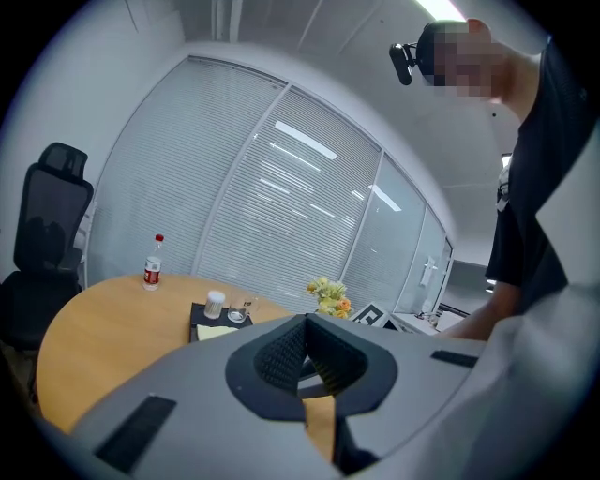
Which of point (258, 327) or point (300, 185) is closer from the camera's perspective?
point (258, 327)

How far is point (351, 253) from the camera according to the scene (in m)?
1.185

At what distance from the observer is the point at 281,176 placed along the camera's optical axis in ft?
3.060

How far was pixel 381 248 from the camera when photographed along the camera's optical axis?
4.347ft

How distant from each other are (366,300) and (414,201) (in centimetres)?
137.5

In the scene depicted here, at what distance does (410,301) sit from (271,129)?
104.40 inches

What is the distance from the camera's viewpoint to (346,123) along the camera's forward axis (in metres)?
1.065

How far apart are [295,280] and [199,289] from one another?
0.650 m

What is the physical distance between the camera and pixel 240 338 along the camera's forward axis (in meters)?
0.064

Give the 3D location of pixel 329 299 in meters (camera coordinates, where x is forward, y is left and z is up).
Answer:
(0.413, -0.085, -0.184)

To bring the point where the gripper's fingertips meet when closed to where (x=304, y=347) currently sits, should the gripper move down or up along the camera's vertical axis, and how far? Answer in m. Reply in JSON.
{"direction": "down", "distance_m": 0.029}

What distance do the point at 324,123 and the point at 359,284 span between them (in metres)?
1.500

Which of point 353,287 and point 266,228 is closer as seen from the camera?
point 266,228

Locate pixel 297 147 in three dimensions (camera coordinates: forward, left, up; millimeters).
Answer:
(945, 31, 692)

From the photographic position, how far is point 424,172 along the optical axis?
1549 mm

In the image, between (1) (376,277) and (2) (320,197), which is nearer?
(2) (320,197)

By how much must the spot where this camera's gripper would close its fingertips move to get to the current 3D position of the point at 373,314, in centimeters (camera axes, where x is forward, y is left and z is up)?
(8.1, -10.3, -6.2)

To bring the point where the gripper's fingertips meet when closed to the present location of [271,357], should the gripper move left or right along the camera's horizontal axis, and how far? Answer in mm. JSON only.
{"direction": "left", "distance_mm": 24}

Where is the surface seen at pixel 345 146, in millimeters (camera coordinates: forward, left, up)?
(1080, -382, 821)

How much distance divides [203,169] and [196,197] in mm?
192

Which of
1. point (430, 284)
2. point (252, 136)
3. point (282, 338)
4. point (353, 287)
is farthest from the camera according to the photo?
point (430, 284)

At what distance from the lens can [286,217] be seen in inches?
38.37

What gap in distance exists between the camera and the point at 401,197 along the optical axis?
4.534ft

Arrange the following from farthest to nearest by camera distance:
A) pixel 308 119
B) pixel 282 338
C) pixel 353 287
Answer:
1. pixel 353 287
2. pixel 308 119
3. pixel 282 338

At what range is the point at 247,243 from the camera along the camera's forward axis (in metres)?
0.902

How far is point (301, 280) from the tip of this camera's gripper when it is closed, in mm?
987

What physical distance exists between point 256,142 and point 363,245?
3.960 feet
